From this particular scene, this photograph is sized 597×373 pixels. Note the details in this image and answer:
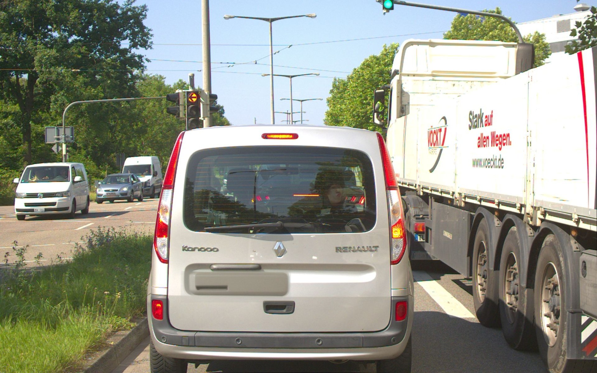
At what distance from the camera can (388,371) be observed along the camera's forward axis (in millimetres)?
6751

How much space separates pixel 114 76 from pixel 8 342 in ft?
216

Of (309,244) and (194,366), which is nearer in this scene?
(309,244)

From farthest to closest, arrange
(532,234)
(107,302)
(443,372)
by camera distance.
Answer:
(107,302), (532,234), (443,372)

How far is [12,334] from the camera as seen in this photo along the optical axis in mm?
7643

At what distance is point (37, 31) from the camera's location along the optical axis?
73.6 meters

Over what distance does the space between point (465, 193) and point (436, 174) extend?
249cm

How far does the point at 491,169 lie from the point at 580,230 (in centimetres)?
289

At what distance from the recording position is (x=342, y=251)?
21.8ft

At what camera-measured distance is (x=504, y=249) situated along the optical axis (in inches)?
370

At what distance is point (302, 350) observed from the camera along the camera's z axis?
6602mm

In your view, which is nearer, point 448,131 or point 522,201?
point 522,201

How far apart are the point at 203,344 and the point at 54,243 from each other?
17.5 m

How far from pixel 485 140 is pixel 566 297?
2.91 m

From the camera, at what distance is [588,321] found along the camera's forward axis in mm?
6694

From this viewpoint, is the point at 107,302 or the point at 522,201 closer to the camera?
the point at 522,201

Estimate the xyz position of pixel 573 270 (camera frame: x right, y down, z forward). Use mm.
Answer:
(1837, 579, 7064)

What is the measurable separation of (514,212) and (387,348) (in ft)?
8.46

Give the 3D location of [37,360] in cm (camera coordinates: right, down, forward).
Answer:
(-165, 112, 677)

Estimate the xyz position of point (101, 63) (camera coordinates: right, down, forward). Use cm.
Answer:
(-1357, -824, 7398)

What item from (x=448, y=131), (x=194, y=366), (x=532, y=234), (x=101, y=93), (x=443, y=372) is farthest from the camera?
(x=101, y=93)

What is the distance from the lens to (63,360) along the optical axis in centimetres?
700

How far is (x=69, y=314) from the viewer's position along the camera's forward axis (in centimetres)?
868
